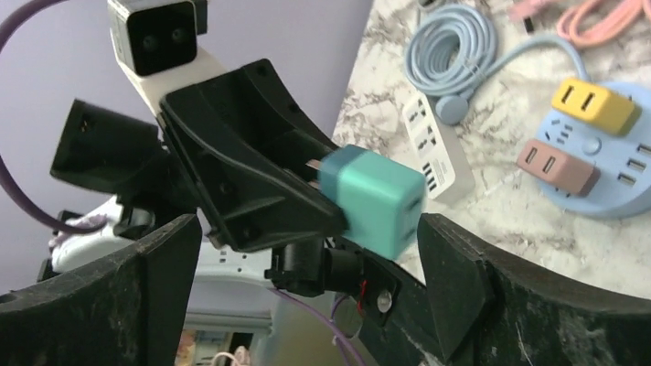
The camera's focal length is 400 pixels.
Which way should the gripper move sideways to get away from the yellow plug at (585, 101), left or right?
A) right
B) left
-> B) left
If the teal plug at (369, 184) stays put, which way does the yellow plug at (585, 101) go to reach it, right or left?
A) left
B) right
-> A) left
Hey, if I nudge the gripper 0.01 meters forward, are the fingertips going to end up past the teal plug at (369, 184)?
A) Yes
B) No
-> B) No
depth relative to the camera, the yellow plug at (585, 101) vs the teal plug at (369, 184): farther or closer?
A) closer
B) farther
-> B) farther
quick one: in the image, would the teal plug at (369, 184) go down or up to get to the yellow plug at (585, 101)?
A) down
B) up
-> B) up
